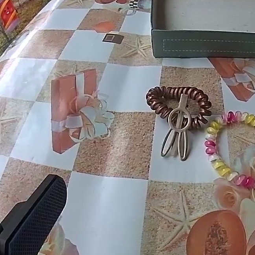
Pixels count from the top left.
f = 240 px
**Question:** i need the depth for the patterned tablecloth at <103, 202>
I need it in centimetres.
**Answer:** about 17.5 cm

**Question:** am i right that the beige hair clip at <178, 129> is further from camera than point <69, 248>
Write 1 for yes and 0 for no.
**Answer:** 1

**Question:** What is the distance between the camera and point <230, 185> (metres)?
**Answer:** about 0.167 m

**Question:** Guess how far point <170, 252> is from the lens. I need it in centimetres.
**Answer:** about 14.7 cm

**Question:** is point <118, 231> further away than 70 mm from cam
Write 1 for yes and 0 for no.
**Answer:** 1

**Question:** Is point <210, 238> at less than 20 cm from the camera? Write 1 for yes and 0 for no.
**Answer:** 1

